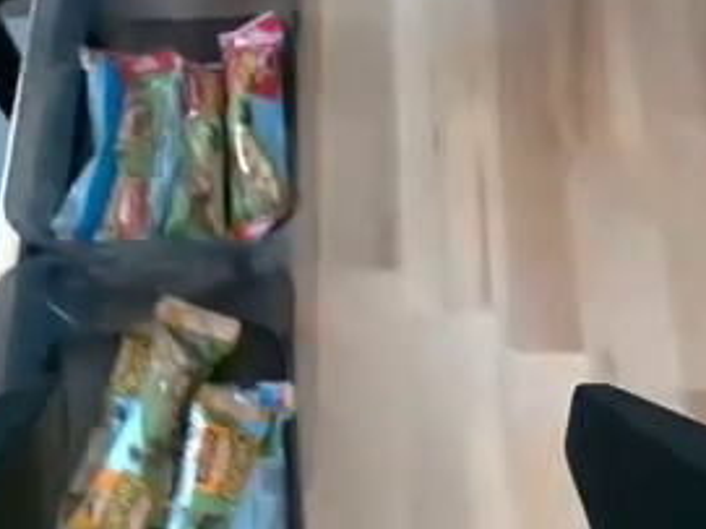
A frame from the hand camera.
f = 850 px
> Now determine: point (384, 42) or point (254, 329), which is farther from the camera?
A: point (384, 42)
B: point (254, 329)
A
> Now determine: point (277, 327) or point (360, 233), which is farther from the camera?
A: point (277, 327)
B: point (360, 233)
B
> What's the distance from my viewpoint to point (345, 381)?
A: 956 mm
B: 447 mm
B
